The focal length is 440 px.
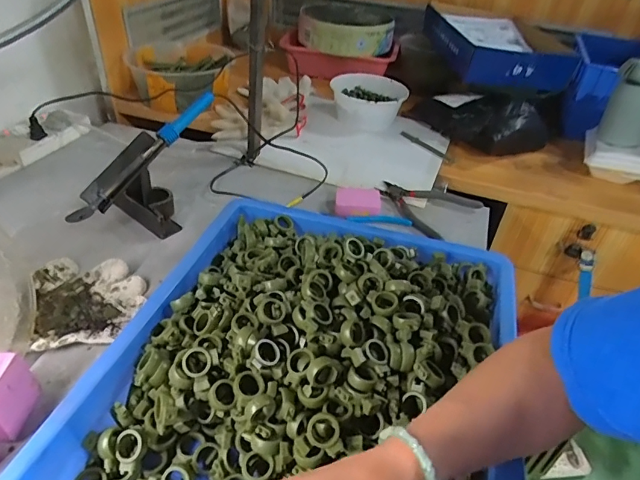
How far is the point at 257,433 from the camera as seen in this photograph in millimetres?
381

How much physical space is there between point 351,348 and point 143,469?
0.210 m

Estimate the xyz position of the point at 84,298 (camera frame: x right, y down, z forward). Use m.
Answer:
(-0.294, 0.073, 0.553)

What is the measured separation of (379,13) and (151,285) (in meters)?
1.131

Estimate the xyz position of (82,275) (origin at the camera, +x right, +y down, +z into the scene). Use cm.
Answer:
(-30.9, 4.7, 57.8)

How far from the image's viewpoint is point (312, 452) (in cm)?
36.5

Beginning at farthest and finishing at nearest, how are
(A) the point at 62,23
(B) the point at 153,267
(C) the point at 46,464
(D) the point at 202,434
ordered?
1. (A) the point at 62,23
2. (B) the point at 153,267
3. (D) the point at 202,434
4. (C) the point at 46,464

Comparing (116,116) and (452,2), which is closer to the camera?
(116,116)

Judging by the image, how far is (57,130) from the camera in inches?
34.32

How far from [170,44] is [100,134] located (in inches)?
12.56

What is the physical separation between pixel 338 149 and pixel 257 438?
0.671 m

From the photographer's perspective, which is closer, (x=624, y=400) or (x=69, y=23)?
(x=624, y=400)

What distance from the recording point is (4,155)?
32.05 inches

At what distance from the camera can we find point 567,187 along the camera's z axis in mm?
858

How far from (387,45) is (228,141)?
595 millimetres

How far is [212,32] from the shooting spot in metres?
1.328

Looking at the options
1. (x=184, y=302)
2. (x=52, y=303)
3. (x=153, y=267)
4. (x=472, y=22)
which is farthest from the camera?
(x=472, y=22)

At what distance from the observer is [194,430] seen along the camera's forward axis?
42.1 centimetres

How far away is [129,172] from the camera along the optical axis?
25.59 inches

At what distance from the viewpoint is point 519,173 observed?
907 mm

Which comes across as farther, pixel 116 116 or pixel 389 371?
pixel 116 116

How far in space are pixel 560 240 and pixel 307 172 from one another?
0.517m

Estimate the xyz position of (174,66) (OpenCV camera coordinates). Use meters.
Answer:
(-0.352, -0.419, 1.076)
